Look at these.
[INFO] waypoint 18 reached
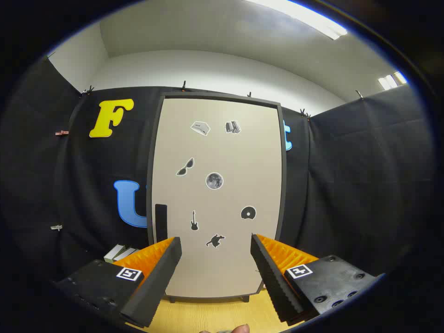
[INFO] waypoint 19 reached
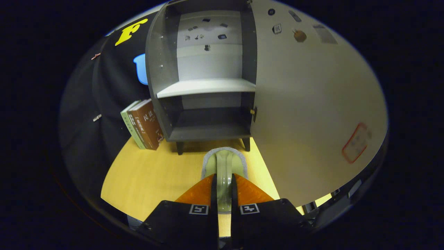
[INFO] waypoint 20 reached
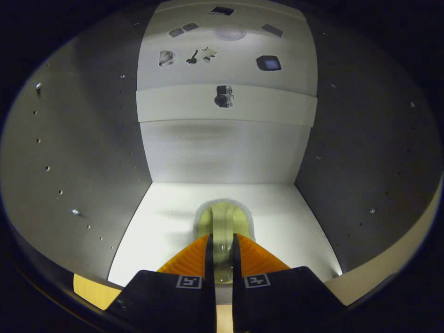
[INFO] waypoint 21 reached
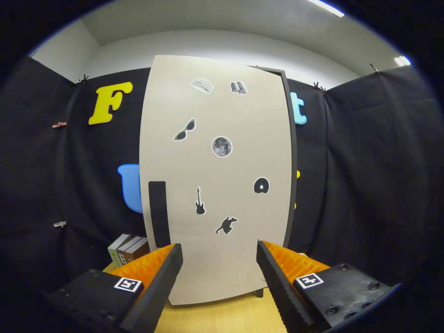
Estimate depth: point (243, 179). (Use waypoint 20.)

~324 millimeters.

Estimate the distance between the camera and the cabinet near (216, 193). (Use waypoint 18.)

~374 millimeters.

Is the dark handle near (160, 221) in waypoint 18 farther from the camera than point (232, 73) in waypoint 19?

No.

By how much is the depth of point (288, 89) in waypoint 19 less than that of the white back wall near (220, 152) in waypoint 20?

108 millimeters.

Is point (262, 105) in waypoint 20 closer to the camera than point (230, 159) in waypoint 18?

Yes.

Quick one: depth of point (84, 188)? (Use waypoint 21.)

~645 millimeters.

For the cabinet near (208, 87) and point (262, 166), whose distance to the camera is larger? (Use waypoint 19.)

Point (262, 166).

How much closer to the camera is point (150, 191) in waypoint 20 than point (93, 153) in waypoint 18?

417 millimeters.

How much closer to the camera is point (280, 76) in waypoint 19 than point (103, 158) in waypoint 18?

523 millimeters.

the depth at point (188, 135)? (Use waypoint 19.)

~421 millimeters.

